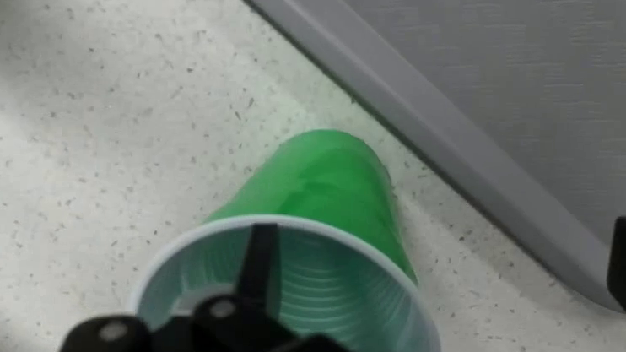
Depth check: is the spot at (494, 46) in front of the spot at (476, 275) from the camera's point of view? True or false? True.
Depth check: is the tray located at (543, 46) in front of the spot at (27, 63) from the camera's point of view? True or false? True.
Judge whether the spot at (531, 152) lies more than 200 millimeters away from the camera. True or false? True.
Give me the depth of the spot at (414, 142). 252 millimeters.
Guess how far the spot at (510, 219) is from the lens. 261 millimeters.
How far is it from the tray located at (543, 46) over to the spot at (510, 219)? 73 millimeters.
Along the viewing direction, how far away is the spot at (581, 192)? 267 millimeters.
